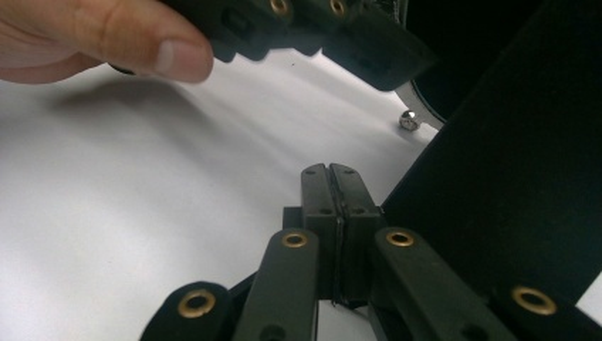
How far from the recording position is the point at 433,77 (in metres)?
0.127

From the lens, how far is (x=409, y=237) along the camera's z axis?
2.76 inches

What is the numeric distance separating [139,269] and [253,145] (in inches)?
2.98

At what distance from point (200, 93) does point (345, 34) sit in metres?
0.106

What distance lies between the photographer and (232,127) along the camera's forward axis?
166 mm

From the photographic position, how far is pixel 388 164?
0.160m

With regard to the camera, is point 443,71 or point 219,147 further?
point 219,147

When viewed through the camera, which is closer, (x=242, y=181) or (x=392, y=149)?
(x=242, y=181)

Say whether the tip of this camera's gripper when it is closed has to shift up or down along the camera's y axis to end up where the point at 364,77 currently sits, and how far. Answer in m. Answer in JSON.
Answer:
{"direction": "up", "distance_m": 0.045}

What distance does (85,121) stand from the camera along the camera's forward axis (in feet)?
0.526

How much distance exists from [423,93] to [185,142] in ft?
0.382

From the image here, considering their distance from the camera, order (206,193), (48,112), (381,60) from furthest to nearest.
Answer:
(48,112) > (206,193) > (381,60)

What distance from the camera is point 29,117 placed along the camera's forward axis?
159 mm

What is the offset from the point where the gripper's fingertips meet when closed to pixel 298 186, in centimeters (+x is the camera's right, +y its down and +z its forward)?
(-1.0, 0.1, 3.4)

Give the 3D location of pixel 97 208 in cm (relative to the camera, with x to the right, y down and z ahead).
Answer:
(-8.7, 1.6, 13.1)

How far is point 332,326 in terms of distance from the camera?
0.342ft

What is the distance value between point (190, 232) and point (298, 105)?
3.71 inches

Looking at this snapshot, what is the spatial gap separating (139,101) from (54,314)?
0.111 meters

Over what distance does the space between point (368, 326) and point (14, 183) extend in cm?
15.9

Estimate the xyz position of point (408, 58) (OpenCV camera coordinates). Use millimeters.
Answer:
(41, -42, 116)

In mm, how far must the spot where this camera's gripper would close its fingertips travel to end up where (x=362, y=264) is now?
39

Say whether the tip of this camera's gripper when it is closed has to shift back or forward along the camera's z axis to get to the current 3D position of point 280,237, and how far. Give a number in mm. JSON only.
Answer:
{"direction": "back", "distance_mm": 43}

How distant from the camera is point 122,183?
0.458 feet

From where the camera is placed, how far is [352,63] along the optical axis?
0.379 feet

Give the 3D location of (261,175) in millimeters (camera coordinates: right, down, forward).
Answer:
(-18, 3, 149)

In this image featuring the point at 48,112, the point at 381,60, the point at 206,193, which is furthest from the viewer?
the point at 48,112

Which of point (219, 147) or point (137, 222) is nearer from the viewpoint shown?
point (137, 222)
